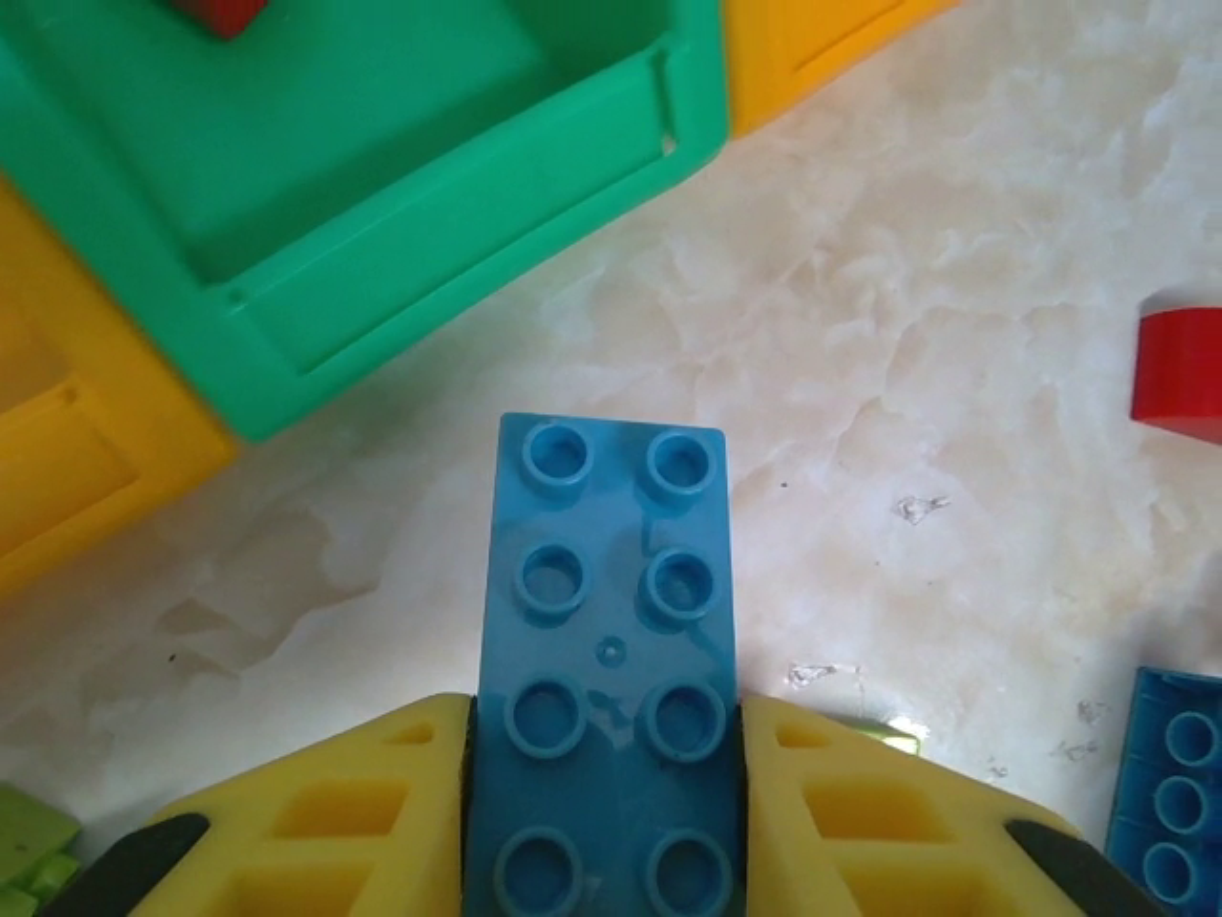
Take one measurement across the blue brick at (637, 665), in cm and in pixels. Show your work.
Physical span: about 2.9 cm
Edges: (482, 665), (734, 665)
Span in the image = 734 - 482 = 252 px
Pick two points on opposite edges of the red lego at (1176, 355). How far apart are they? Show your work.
Physical span: about 3.5 cm
Edges: (1176, 308), (1176, 430)
Span in the image = 430 - 308 = 122 px
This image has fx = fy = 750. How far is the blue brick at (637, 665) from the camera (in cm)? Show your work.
Depth = focal length * physical span / span in the image = 750 * 2.9 / 252 = 8.6 cm
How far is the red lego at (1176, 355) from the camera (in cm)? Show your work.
Depth = focal length * physical span / span in the image = 750 * 3.5 / 122 = 21.5 cm
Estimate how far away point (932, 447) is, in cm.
19.9
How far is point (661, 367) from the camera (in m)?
0.189
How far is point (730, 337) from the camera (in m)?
0.193
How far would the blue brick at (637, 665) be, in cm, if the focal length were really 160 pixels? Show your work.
Depth = focal length * physical span / span in the image = 160 * 2.9 / 252 = 1.8 cm
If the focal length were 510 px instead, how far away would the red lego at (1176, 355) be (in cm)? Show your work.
Depth = focal length * physical span / span in the image = 510 * 3.5 / 122 = 14.6 cm
